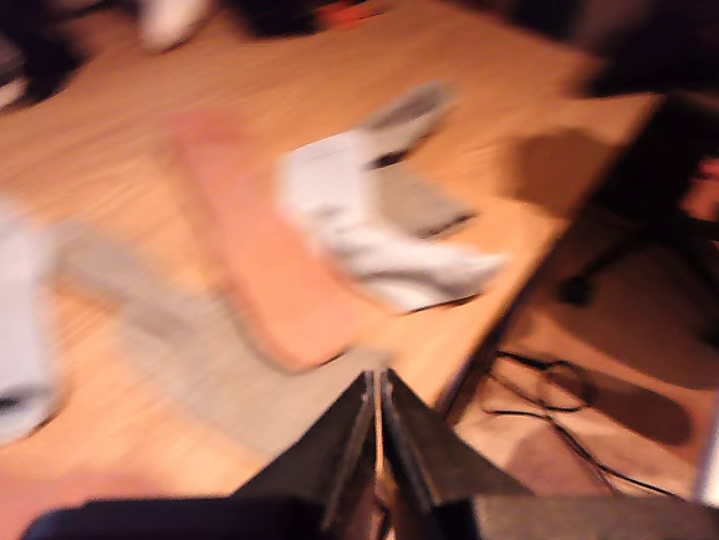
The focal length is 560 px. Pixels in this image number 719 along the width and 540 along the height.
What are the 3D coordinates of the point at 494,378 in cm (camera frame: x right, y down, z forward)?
(30.1, 24.3, 125.9)

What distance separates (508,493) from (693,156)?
5.185 ft

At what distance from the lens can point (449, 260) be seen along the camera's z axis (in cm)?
35.5

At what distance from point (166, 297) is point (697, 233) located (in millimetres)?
1649

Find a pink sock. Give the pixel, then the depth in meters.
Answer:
(256,253), 0.354 meters

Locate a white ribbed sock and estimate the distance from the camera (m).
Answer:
(350, 215), 0.375 m

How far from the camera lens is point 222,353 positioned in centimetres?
32.2

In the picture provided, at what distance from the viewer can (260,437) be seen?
29.1 cm

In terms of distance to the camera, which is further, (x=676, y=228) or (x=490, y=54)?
(x=676, y=228)

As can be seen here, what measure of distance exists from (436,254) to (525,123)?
26.6cm

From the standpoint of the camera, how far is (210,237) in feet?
1.18

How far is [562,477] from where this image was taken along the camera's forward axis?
1114mm

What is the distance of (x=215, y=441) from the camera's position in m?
0.29

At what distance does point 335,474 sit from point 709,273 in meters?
1.72

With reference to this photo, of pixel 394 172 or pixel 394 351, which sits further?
pixel 394 172

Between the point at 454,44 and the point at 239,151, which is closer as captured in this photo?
the point at 239,151

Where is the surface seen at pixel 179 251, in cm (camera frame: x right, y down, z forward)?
(-12.0, -1.2, 37.4)

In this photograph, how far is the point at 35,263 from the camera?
13.46 inches

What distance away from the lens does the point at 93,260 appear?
358mm
